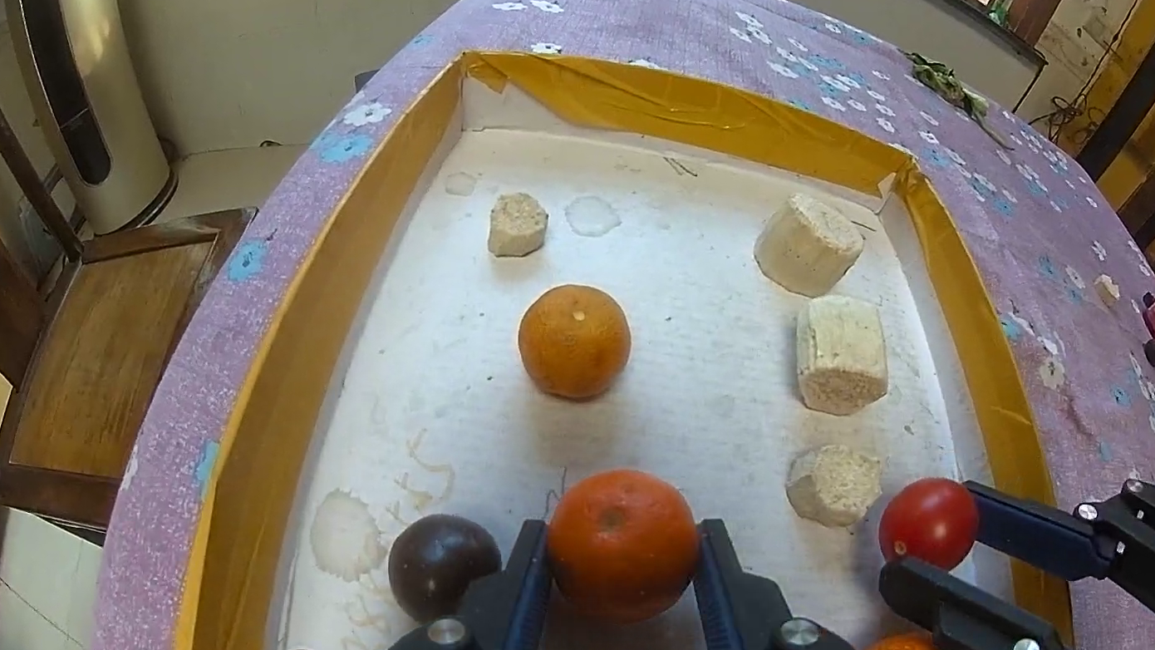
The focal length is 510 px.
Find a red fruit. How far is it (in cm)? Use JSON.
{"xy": [929, 521], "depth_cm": 11.5}
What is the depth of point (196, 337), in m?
0.134
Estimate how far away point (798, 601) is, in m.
0.135
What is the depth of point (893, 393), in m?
0.180
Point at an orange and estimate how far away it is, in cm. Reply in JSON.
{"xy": [620, 533], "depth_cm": 10.3}
